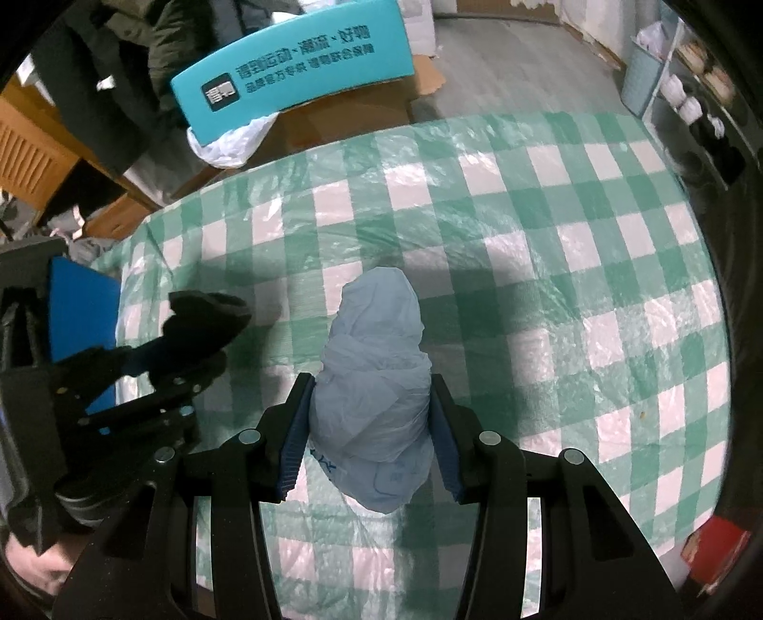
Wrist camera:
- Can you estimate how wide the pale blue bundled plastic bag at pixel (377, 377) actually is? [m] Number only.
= 0.043
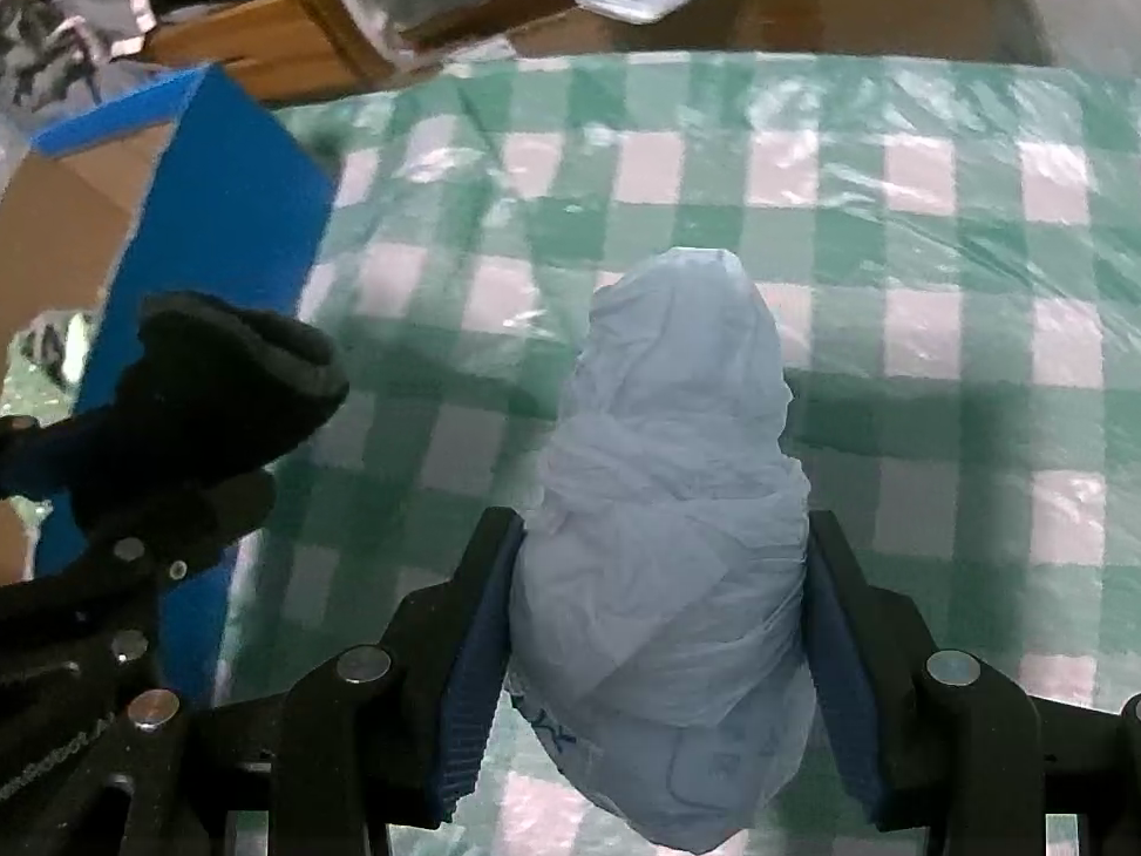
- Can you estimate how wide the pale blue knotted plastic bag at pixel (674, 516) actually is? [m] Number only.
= 0.043
